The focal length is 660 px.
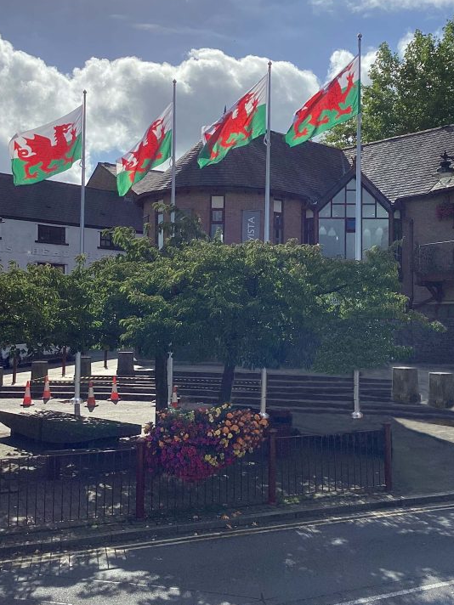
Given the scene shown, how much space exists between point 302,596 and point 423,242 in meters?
25.9

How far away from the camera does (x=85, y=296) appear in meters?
14.4

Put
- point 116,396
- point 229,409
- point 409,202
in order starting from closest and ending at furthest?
point 229,409 < point 116,396 < point 409,202

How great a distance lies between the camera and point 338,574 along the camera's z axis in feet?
26.6

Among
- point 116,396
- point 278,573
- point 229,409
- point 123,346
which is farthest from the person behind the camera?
point 116,396

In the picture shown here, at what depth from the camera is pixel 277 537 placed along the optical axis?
383 inches

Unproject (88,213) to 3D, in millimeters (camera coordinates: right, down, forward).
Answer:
(-9315, -6023, 45175)

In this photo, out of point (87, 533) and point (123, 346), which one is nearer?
point (87, 533)

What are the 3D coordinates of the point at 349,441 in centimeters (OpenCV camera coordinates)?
(236, 268, 1286)

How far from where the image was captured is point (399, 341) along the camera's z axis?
30.9 m

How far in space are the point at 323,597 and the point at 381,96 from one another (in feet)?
147

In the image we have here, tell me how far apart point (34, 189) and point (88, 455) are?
35783mm

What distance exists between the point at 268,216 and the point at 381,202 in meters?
15.1

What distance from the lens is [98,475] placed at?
12122 millimetres

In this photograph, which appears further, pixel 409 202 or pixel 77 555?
pixel 409 202

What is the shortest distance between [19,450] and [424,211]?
900 inches

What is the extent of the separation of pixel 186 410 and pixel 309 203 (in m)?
22.2

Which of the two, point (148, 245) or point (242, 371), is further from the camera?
point (242, 371)

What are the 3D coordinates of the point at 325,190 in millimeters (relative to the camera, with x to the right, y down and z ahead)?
(5048, -5753, 33763)

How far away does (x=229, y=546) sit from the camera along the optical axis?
9.37 meters

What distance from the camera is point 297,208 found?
32.7 metres

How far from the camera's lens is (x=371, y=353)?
14.5 m

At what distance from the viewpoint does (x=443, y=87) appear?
43.1 m
